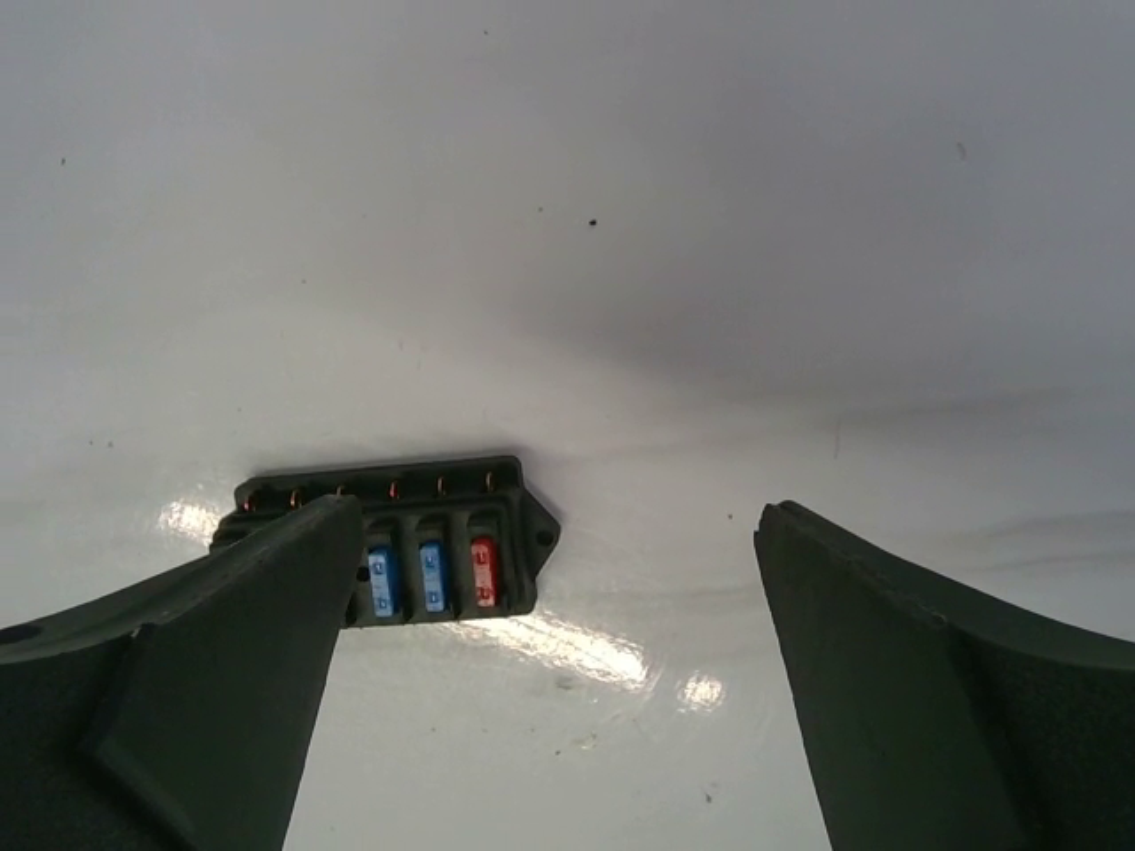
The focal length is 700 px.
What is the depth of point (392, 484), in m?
0.220
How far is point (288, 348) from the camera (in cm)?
22.7
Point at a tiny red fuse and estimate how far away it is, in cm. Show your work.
Pixel: (486, 562)
Edge pixels: (485, 538), (485, 607)
Size in the image = 607 − 538 = 69 px
Real size ≈ 2.0 cm
Depth = focal length × real size / size in the image = 700 × 2.0 / 69 = 20.3 cm
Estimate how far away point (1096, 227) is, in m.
0.205
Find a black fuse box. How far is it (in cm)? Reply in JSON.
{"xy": [458, 536], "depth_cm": 20.6}
